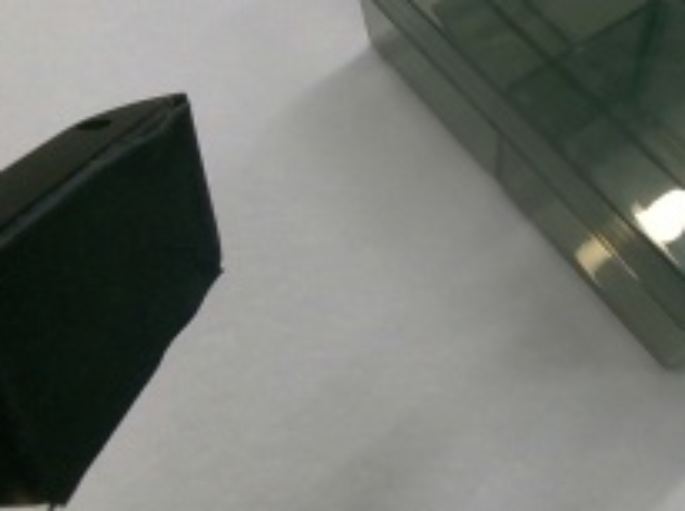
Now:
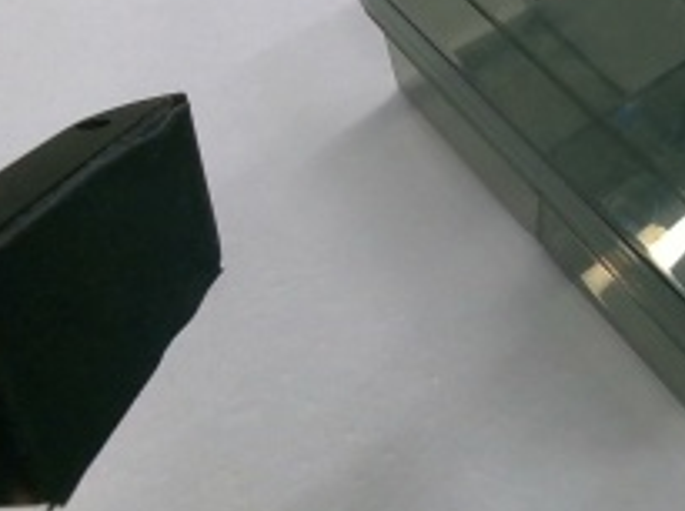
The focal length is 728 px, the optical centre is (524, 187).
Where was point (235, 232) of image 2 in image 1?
[215, 171]
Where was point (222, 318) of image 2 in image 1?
hidden
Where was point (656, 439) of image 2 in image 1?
[603, 358]
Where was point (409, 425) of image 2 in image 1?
[376, 345]
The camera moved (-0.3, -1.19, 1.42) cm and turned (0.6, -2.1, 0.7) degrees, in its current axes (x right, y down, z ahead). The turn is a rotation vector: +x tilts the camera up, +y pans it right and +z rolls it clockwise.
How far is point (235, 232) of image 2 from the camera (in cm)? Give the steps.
Match in image 1: (215, 171)
Lens distortion: small
Corrected for the turn = (215, 171) rotated by (-0.6, 2.1, -0.7) degrees = (246, 182)
Shift in y = 182 - 232 = -50 px
Pixels from centre = 182 - 187 = -5 px
Depth = (focal length * move down - pixels from centre * move ahead) / shift = (728 * (-1.19) - (-5) * 1.42) / (-50) = (-866.32 - (-7.1)) / (-50) = -859.22 / (-50) = 17.2 cm
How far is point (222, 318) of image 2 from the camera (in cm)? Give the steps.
Match in image 1: hidden, so can't triangulate
Estimated depth ≈ 16.5 cm
